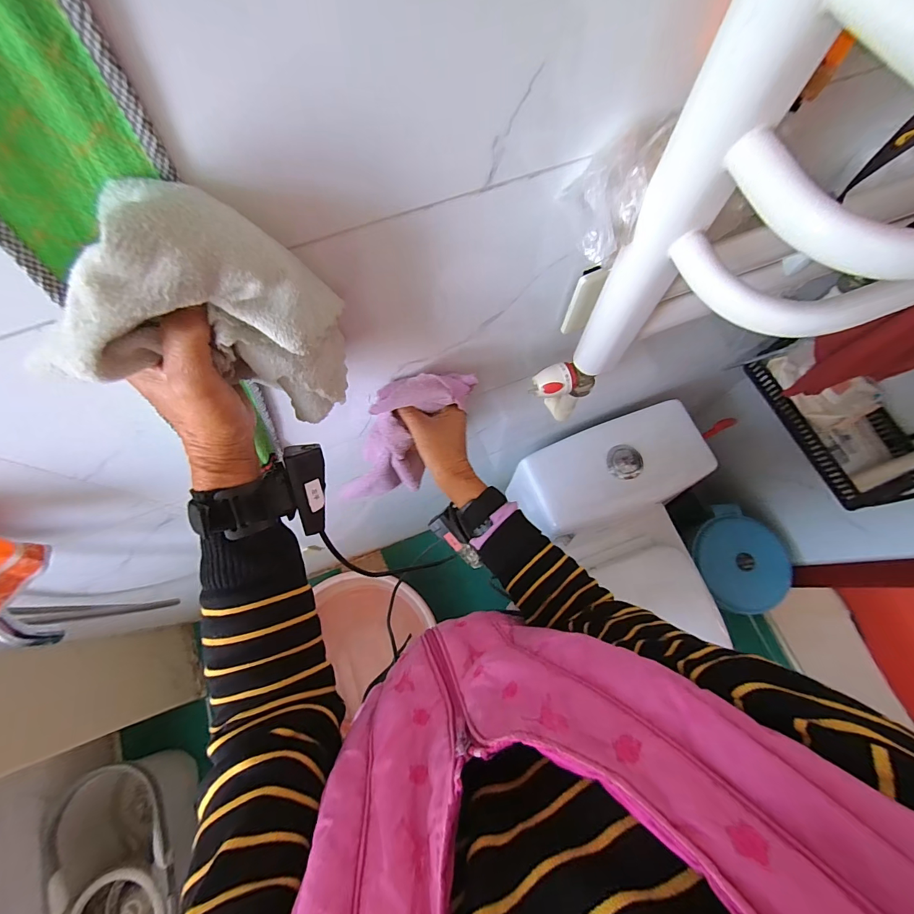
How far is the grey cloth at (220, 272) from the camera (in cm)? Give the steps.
Edges: (44, 339), (345, 398)
True size ≈ 17.9 cm
Apparent size = √((345 − 44)² + (398 − 339)²) = 307 px
Focal length ≈ 400 px
Depth = focal length × true size / apparent size = 400 × 17.9 / 307 = 23.3 cm
